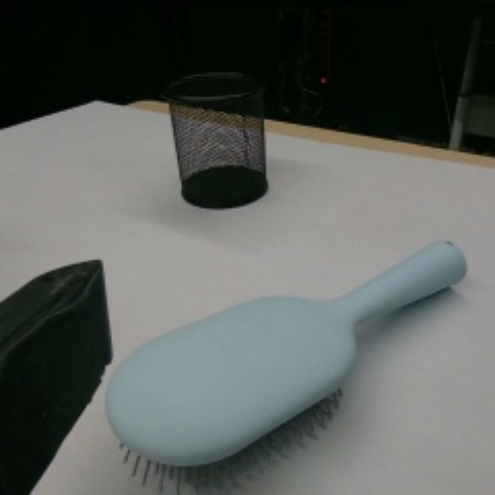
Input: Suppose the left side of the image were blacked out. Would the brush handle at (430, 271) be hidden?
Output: No.
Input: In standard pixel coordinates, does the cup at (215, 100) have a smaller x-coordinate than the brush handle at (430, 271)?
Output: Yes.
